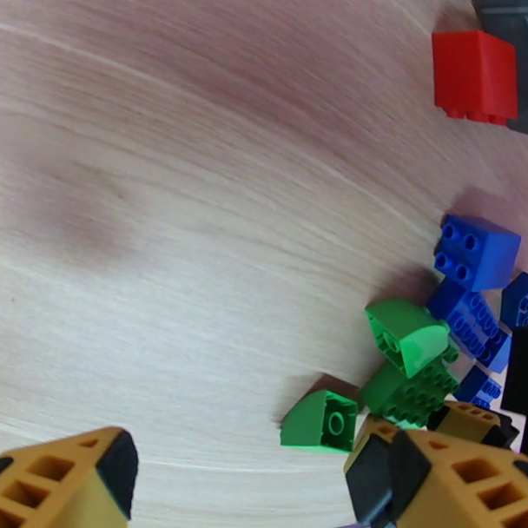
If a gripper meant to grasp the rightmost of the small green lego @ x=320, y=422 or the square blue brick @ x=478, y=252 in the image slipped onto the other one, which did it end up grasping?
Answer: the small green lego
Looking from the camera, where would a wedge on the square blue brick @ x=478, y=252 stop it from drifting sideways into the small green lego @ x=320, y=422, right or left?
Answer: left
